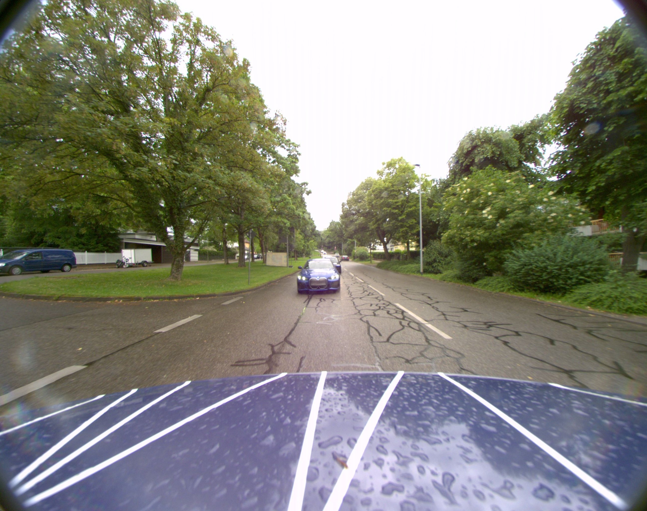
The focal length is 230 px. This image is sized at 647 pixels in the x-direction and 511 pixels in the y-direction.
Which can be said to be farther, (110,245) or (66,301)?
(110,245)

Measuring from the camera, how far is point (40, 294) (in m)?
8.13

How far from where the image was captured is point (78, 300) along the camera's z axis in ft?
25.1

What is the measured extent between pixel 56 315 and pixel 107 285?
5.25 meters

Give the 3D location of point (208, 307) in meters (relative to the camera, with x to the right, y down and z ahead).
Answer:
(-4.01, 1.71, 7.83)

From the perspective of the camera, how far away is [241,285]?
1265cm

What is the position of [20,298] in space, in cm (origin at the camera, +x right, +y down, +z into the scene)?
(-1026, 136, 765)

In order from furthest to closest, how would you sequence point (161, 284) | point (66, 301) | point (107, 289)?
point (161, 284) > point (107, 289) > point (66, 301)

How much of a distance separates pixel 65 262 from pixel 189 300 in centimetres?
1786

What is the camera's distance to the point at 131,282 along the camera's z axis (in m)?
12.0

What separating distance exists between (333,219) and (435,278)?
59126mm

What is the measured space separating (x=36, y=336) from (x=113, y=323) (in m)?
1.23

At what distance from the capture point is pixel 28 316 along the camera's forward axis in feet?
20.3

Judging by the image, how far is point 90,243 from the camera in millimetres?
25228

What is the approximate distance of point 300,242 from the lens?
139ft

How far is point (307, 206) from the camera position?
56384 millimetres

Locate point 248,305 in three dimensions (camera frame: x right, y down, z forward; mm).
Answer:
(-2696, 1692, 8048)

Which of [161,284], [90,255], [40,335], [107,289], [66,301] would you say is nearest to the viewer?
[40,335]

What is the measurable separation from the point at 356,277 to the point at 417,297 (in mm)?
8048

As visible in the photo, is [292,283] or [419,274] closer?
[292,283]

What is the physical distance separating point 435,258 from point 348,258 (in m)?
34.0

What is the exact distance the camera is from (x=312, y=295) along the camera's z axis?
9.73 metres

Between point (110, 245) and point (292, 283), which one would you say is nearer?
point (292, 283)
